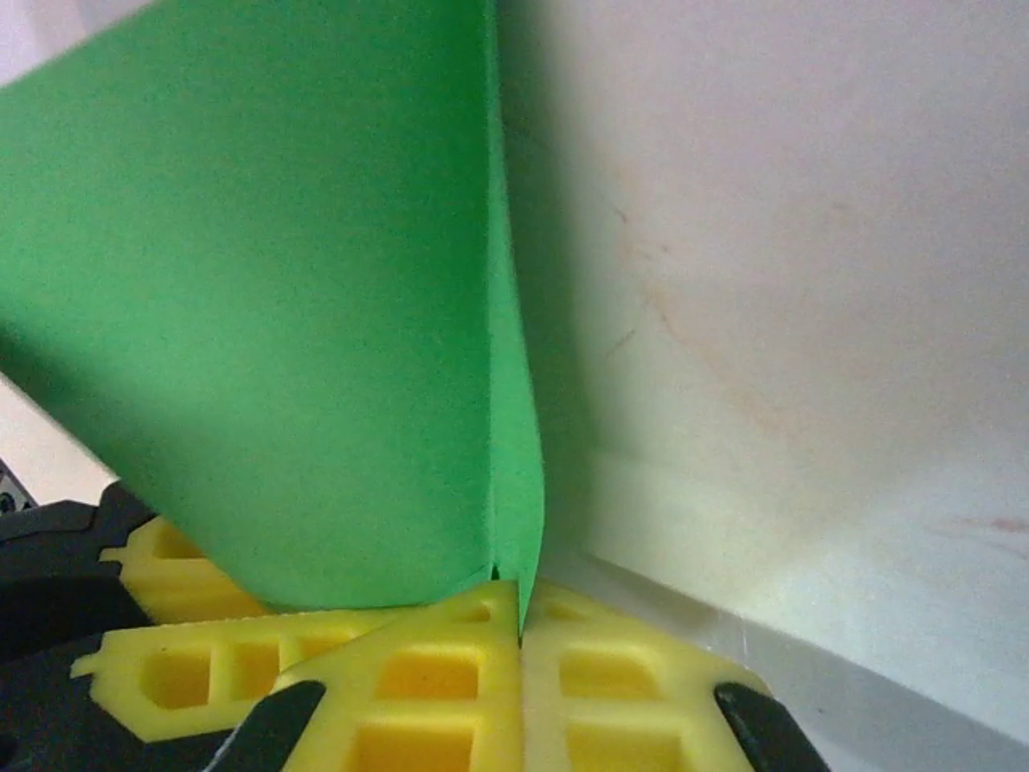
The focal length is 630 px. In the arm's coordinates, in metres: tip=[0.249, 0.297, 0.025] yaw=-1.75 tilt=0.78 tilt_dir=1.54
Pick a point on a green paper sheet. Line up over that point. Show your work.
Green paper sheet: at (259, 304)
Spot straight below the gripper: (580, 560)
Error right in the image: about -0.027 m
Error up in the image: about 0.047 m
Image right, in the arm's axes = (cos(yaw), sin(yaw)) = (cos(-1.75), sin(-1.75)) = (-0.178, -0.984)
Image up, in the arm's axes = (-sin(yaw), cos(yaw)) = (0.984, -0.178)
Move = error right * image right + error up * image up = -0.027 * (-0.178, -0.984) + 0.047 * (0.984, -0.178) = (0.051, 0.018) m
Goal = tip + move = (0.249, 0.297) + (0.051, 0.018) = (0.300, 0.315) m
Length of the move = sqrt(0.051^2 + 0.018^2) = 0.054 m
Lined up to begin with (within 0.02 m)? 0.054 >= 0.02, so no
